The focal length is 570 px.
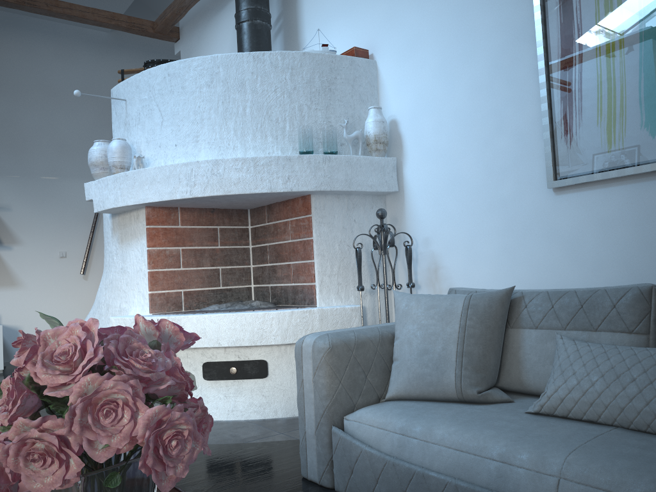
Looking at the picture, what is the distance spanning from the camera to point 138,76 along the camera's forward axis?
12.7 feet

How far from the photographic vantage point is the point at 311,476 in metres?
2.34

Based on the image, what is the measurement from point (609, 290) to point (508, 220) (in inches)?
42.7

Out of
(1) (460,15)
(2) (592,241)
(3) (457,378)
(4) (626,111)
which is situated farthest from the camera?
(1) (460,15)

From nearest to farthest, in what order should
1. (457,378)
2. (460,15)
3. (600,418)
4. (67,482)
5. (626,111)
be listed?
(67,482), (600,418), (457,378), (626,111), (460,15)

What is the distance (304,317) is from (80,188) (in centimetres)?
499

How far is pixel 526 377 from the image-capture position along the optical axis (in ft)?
7.17

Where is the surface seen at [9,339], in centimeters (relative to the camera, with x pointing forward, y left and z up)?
(664, 372, -109)

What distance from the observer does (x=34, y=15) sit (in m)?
6.99

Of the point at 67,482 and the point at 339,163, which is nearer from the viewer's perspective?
the point at 67,482

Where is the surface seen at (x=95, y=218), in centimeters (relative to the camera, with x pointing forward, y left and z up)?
(724, 296, 36)

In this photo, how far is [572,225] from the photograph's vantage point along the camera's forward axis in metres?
2.79

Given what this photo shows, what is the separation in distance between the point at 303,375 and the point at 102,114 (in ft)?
20.6

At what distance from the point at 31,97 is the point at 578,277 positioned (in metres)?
6.72

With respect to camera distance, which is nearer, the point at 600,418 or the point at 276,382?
the point at 600,418

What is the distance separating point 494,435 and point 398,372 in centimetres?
59

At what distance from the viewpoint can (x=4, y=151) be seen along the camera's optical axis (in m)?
6.75

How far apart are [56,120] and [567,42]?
20.8 feet

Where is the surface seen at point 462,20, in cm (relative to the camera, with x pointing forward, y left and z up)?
(331, -78, 131)

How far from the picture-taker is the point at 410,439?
1.97m

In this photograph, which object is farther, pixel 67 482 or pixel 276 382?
pixel 276 382

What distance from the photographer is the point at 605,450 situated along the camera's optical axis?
1.55 metres

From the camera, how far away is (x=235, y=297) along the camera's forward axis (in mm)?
4082
